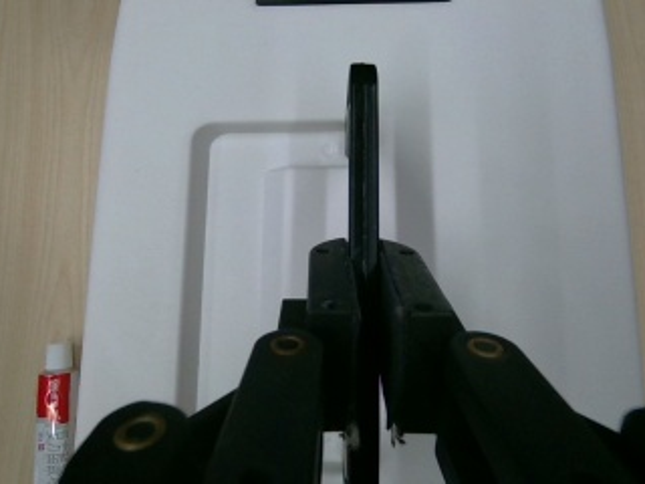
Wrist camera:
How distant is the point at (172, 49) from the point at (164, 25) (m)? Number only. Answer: 0.010
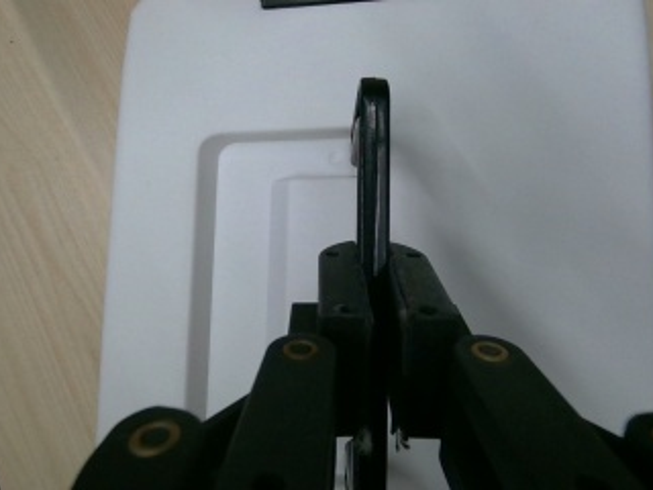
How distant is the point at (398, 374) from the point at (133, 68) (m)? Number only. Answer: 0.132
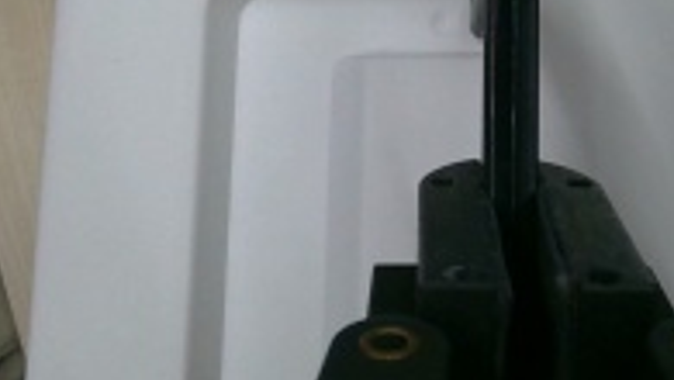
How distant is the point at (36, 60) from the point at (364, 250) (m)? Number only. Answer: 0.318
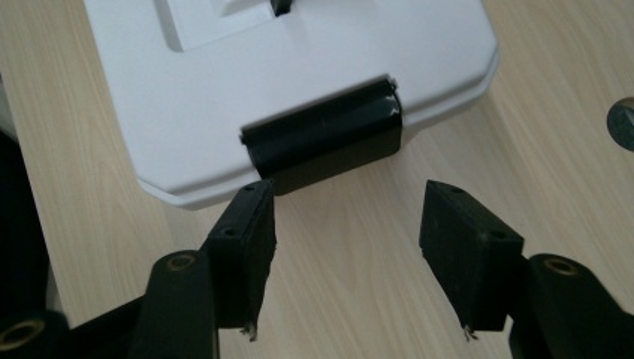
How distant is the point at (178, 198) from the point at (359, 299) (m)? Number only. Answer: 0.181
